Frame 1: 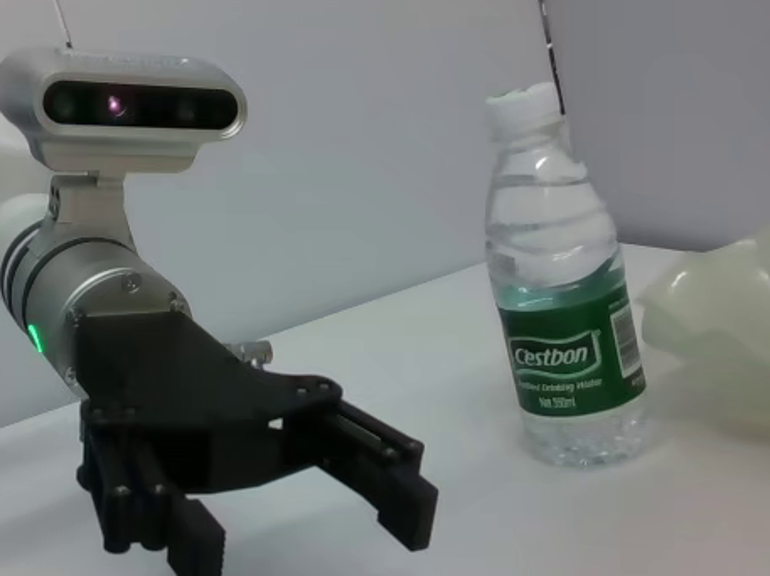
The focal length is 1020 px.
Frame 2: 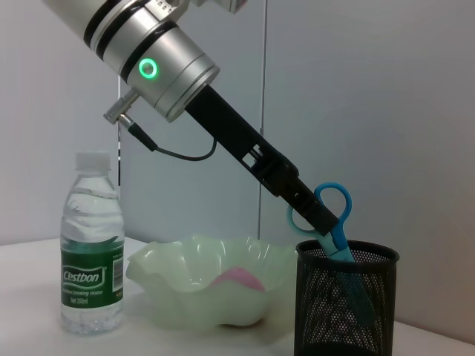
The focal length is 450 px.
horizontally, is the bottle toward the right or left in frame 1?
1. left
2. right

2.

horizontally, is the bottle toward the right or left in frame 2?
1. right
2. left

2.

